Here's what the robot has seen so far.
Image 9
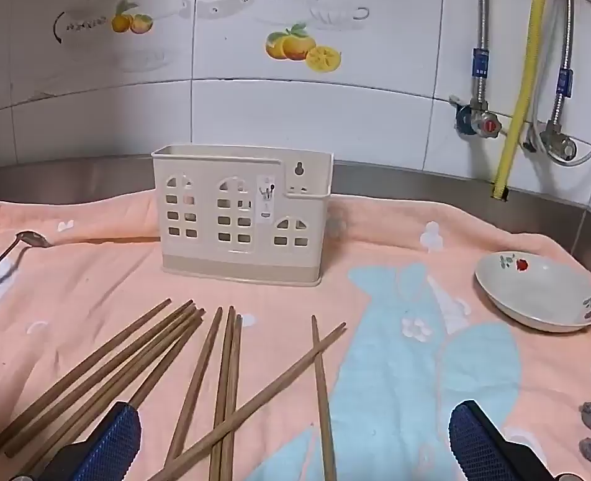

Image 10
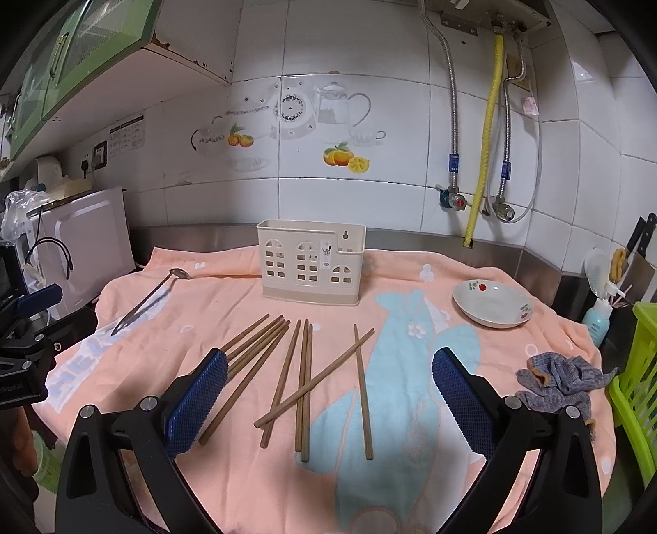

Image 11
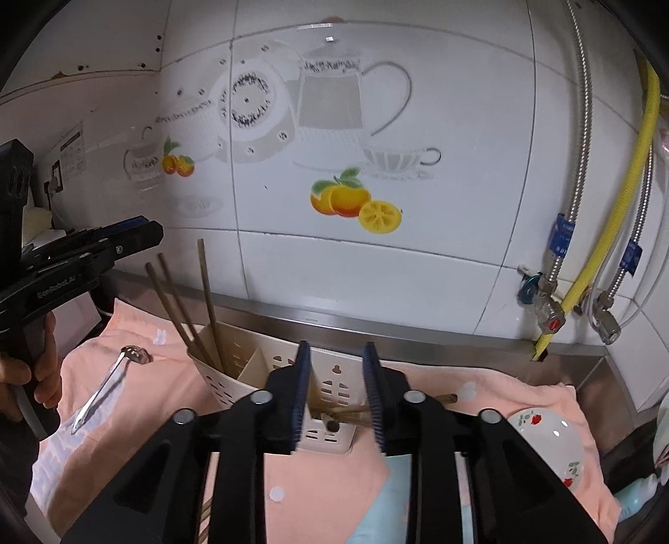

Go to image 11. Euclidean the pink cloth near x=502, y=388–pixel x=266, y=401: 0.373 m.
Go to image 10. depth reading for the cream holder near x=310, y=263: 0.444 m.
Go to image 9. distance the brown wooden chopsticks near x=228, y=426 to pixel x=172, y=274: 0.236 m.
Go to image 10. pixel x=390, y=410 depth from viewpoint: 0.261 m.
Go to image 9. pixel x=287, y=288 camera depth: 0.425 m.
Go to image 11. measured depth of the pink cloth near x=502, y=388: 0.302 m.
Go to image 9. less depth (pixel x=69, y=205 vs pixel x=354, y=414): Pixel x=354, y=414.
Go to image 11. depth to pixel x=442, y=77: 0.168 m.
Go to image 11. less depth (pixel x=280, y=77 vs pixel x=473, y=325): Pixel x=280, y=77.
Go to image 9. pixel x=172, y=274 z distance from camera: 0.434 m.
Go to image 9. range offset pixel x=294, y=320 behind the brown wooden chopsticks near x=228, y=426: 0.132 m.
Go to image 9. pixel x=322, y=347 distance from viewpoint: 0.330 m.
